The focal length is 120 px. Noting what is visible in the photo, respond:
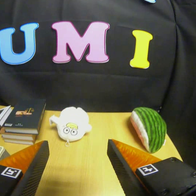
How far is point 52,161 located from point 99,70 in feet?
2.13

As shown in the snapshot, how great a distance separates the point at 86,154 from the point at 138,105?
65.2 centimetres

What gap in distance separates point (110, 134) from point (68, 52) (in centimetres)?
59.5

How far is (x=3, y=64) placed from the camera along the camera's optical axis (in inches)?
24.66

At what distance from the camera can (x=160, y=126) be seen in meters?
0.47

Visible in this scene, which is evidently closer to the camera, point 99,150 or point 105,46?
point 99,150

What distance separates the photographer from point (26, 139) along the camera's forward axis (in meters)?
0.44

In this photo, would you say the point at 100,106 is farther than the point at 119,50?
Yes

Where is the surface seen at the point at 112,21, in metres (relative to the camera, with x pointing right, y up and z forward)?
(0.121, 0.557, 0.631)

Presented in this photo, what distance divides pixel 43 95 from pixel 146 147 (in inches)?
28.78

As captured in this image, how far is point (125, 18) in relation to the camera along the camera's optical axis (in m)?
0.63

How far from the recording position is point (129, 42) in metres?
0.71

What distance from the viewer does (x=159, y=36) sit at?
2.346 feet

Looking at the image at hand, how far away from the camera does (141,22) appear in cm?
65.3

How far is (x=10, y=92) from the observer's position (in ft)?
2.38

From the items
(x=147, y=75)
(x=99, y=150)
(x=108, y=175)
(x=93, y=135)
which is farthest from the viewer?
(x=147, y=75)

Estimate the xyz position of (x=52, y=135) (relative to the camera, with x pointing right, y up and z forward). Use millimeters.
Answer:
(-218, -217, 544)
